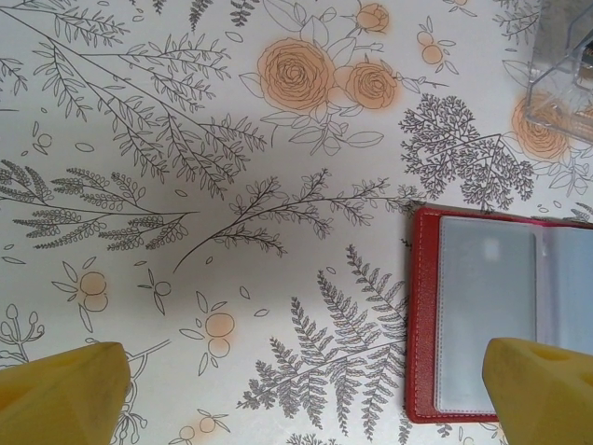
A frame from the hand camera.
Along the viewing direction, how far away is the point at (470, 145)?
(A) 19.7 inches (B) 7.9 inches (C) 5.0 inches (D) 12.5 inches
(B)
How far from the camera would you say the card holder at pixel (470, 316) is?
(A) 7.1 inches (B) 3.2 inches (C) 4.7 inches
(A)
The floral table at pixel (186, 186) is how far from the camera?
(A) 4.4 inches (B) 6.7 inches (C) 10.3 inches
(B)
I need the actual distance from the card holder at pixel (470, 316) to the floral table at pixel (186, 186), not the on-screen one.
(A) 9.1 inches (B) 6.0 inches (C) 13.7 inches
(B)
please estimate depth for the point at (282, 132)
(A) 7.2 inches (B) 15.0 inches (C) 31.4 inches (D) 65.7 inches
(A)
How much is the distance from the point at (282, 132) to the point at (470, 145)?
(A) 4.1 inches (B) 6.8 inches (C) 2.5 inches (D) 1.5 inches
(A)
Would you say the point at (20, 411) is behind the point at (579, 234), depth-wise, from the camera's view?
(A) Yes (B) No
(B)
